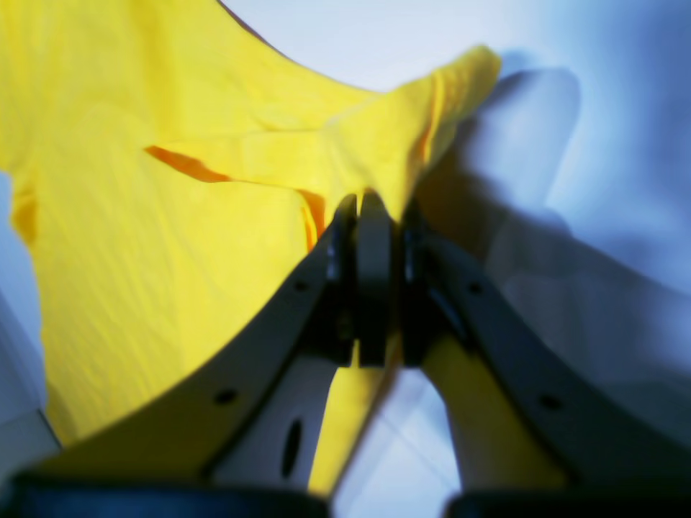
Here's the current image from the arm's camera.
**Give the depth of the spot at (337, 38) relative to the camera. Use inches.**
About 5.6 inches from the camera.

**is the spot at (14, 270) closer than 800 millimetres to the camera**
Yes

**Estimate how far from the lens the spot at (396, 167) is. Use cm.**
That's 10.9 centimetres.

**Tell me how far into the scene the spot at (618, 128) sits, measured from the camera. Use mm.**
Approximately 92 millimetres.

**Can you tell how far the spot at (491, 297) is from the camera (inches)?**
It's about 3.0 inches away.

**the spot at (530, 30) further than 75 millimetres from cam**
Yes

